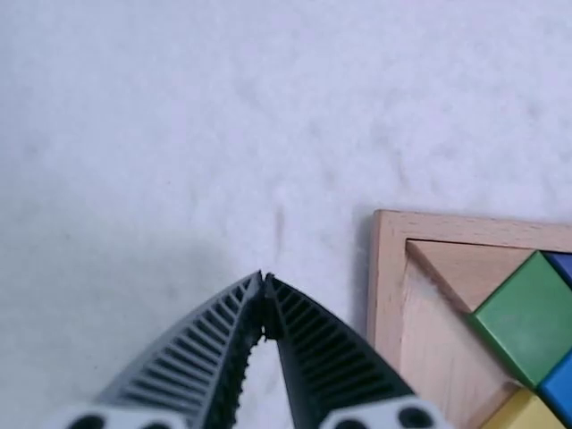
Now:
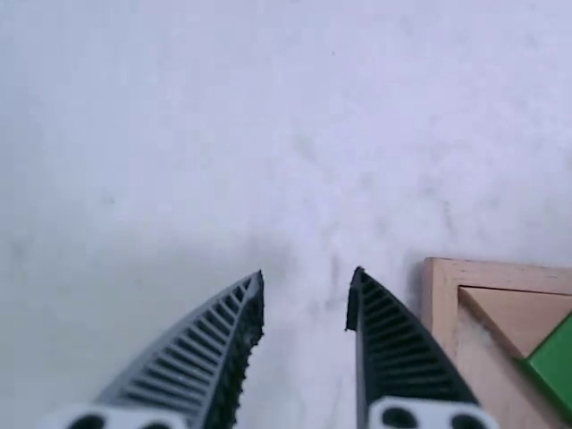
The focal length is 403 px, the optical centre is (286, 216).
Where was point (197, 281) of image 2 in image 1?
[127, 237]
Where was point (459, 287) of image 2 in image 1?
[407, 240]
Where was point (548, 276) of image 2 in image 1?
[498, 228]
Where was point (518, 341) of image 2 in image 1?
[465, 295]
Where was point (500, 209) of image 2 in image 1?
[454, 159]
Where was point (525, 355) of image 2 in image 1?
[471, 308]
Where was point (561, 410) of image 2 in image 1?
[506, 363]
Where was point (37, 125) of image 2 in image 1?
out of view
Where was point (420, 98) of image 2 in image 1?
[375, 36]
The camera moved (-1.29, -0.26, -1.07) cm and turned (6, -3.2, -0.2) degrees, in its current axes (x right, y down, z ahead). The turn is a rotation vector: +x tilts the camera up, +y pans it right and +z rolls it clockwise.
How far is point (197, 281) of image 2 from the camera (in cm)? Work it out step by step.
In image 1: (127, 237)
Lens distortion: small
With the camera's turn undone = (127, 237) rotated by (-6, 3.2, 0.2) degrees = (151, 278)
Parallax in x = 151 − 197 = -46 px
Pixels from centre = 151 − 286 = -135 px
Depth = (focal length × move right − pixels from centre × move ahead) ÷ parallax = (403 × (-1.29) − (-135) × (-1.07)) ÷ (-46) = (-519.87 − 144.45) ÷ (-46) = -664.32 ÷ (-46) = 14.4 cm
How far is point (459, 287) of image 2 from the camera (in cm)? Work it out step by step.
In image 1: (407, 240)
Lens distortion: small
With the camera's turn undone = (407, 240) rotated by (-6, 3.2, 0.2) degrees = (433, 284)
Parallax in x = 433 − 459 = -26 px
Pixels from centre = 433 − 286 = 147 px
Depth = (focal length × move right − pixels from centre × move ahead) ÷ parallax = (403 × (-1.29) − 147 × (-1.07)) ÷ (-26) = (-519.87 − (-157.29)) ÷ (-26) = -362.58 ÷ (-26) = 13.9 cm
